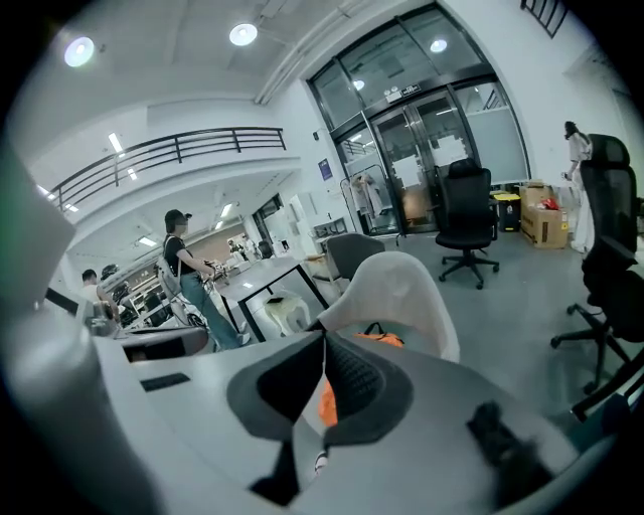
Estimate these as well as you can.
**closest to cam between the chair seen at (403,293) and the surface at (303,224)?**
chair seen at (403,293)

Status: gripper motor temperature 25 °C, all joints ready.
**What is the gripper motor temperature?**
It's 25 °C.

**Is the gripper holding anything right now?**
No, there doesn't seem to be anything held between its black fingers.

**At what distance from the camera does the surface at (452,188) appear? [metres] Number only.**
1.27

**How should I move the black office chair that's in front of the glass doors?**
Push it slowly by its backrest so it rolls on its casters without tipping.

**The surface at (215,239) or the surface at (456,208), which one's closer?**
surface at (456,208)

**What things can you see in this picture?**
I can see office chairs, a pale curved-back chair, tables, cardboard boxes, glass doors, a balcony railing, ceiling lights and people.

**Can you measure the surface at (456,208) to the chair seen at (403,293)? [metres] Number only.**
1.54

